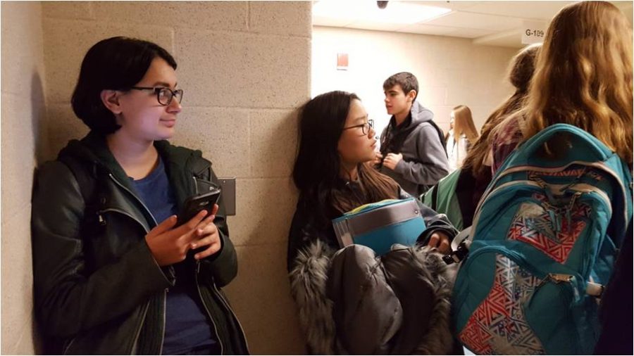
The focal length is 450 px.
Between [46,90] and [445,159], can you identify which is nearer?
[46,90]

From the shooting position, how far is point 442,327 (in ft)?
3.83

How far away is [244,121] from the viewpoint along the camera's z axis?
1.42m

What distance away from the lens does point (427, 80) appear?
211 inches

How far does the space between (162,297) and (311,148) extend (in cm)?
66

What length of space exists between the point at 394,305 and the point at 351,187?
1.57ft

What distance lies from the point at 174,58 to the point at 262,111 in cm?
31

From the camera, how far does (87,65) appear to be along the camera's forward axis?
1105mm

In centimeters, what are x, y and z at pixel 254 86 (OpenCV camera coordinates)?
(-20, -29, 142)

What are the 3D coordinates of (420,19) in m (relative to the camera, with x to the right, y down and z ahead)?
(1.07, -1.64, 4.64)

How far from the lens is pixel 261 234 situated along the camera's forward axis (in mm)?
1486

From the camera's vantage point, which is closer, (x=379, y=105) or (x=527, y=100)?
(x=527, y=100)

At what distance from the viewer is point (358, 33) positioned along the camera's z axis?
504cm

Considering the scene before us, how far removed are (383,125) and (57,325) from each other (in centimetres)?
460

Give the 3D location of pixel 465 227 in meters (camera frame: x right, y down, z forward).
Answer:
(0.54, 0.18, 1.64)

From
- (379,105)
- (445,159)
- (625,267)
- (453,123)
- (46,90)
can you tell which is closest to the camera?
(625,267)

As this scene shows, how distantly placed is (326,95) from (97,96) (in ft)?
2.23

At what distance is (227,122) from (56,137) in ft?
1.56

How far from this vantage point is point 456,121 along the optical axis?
13.1ft

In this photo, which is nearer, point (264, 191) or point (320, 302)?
point (320, 302)

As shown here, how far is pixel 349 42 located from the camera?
5.01 meters

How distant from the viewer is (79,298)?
0.97 metres

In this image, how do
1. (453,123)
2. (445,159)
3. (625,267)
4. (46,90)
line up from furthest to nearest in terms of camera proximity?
(453,123)
(445,159)
(46,90)
(625,267)
